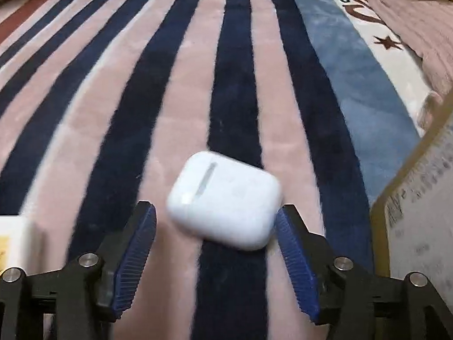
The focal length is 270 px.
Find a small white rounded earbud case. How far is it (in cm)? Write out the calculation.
Pixel: (226, 200)
Edge pixels: (210, 239), (239, 161)
Apparent size = sqrt((239 - 210)**2 + (239 - 161)**2) = 83 px
True size ~ 4.0 cm
Depth = focal length * true size / apparent size = 270 * 4.0 / 83 = 13.0 cm
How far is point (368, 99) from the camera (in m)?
0.19
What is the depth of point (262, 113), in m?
0.18
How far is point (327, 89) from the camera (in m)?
0.20
